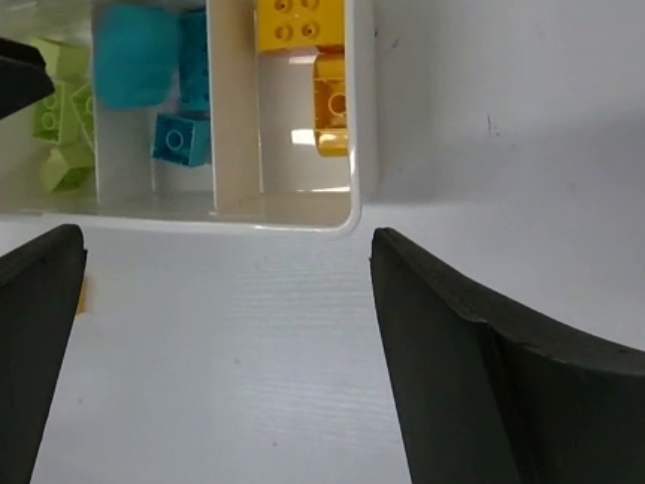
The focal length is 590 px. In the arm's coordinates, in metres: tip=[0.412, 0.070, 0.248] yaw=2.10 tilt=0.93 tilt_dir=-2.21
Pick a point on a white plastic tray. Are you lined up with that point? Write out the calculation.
White plastic tray: pixel (266, 182)
Where the gripper would land if it went straight down: (416, 183)
Offset right in the image ≈ -0.098 m
Offset up in the image ≈ -0.003 m
Image right, in the arm's axes = (cos(yaw), sin(yaw)) = (cos(2.10), sin(2.10)) = (-0.505, 0.863)
Image up, in the arm's axes = (-sin(yaw), cos(yaw)) = (-0.863, -0.505)
Move = offset right × image right + offset up × image up = -0.098 × (-0.505, 0.863) + (-0.003) × (-0.863, -0.505) = (0.052, -0.083) m
New position = tip + move = (0.412, 0.070) + (0.052, -0.083) = (0.464, -0.013) m
Distance to move = √(0.052² + (-0.083)²) = 0.098 m
Lined up (within 0.02 m)? 0.098 ≥ 0.02, so no
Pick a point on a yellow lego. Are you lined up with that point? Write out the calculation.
Yellow lego: pixel (302, 18)
Where the gripper would land if it went straight down: (416, 183)
Offset right in the image ≈ -0.055 m
Offset up in the image ≈ 0.094 m
Image right, in the arm's axes = (cos(yaw), sin(yaw)) = (cos(2.10), sin(2.10)) = (-0.505, 0.863)
Image up, in the arm's axes = (-sin(yaw), cos(yaw)) = (-0.863, -0.505)
Move = offset right × image right + offset up × image up = -0.055 × (-0.505, 0.863) + 0.094 × (-0.863, -0.505) = (-0.053, -0.095) m
New position = tip + move = (0.412, 0.070) + (-0.053, -0.095) = (0.359, -0.025) m
Distance to move = √((-0.053)² + (-0.095)²) = 0.109 m
Lined up (within 0.02 m)? 0.109 ≥ 0.02, so no
